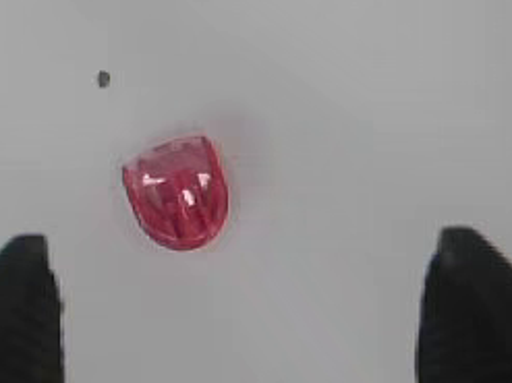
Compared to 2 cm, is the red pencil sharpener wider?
Yep.
